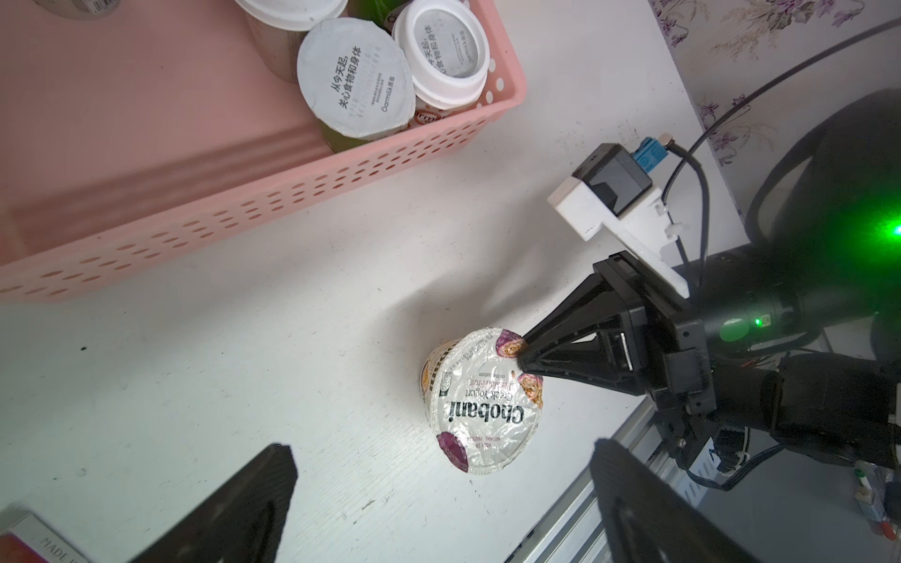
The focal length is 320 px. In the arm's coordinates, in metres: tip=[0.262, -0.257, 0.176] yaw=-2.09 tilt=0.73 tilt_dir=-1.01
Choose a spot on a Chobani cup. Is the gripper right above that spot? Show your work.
Chobani cup: at (483, 399)
Spot straight below the gripper: (363, 379)
Offset right in the image ~ 0.070 m
Offset up in the image ~ -0.007 m
Image right, in the arm's axes = (cos(yaw), sin(yaw)) = (cos(-2.09), sin(-2.09)) = (-0.496, -0.868)
Image up, in the arm's axes = (-sin(yaw), cos(yaw)) = (0.868, -0.496)
Move = offset right * image right + offset up * image up = 0.070 * (-0.496, -0.868) + (-0.007) * (0.868, -0.496) = (-0.041, -0.057) m
New position = tip + move = (0.262, -0.257) + (-0.041, -0.057) = (0.221, -0.314) m
Distance to move = sqrt((-0.041)**2 + (-0.057)**2) = 0.070 m
Lined up (within 0.02 m)? 0.070 >= 0.02, so no
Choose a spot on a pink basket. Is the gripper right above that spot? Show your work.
Pink basket: at (161, 147)
Spot straight below the gripper: (363, 379)
Offset right in the image ~ -0.140 m
Offset up in the image ~ 0.150 m
Image right, in the arm's axes = (cos(yaw), sin(yaw)) = (cos(-2.09), sin(-2.09)) = (-0.496, -0.868)
Image up, in the arm's axes = (-sin(yaw), cos(yaw)) = (0.868, -0.496)
Move = offset right * image right + offset up * image up = -0.140 * (-0.496, -0.868) + 0.150 * (0.868, -0.496) = (0.200, 0.047) m
New position = tip + move = (0.262, -0.257) + (0.200, 0.047) = (0.462, -0.210) m
Distance to move = sqrt(0.200**2 + 0.047**2) = 0.205 m
Lined up (within 0.02 m)? 0.205 >= 0.02, so no
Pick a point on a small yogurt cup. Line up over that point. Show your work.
Small yogurt cup: at (439, 36)
Spot straight below the gripper: (363, 379)
Offset right in the image ~ 0.031 m
Offset up in the image ~ 0.224 m
Image right, in the arm's axes = (cos(yaw), sin(yaw)) = (cos(-2.09), sin(-2.09)) = (-0.496, -0.868)
Image up, in the arm's axes = (-sin(yaw), cos(yaw)) = (0.868, -0.496)
Move = offset right * image right + offset up * image up = 0.031 * (-0.496, -0.868) + 0.224 * (0.868, -0.496) = (0.179, -0.138) m
New position = tip + move = (0.262, -0.257) + (0.179, -0.138) = (0.441, -0.395) m
Distance to move = sqrt(0.179**2 + (-0.138)**2) = 0.226 m
Lined up already (within 0.02 m)? 0.226 >= 0.02, so no
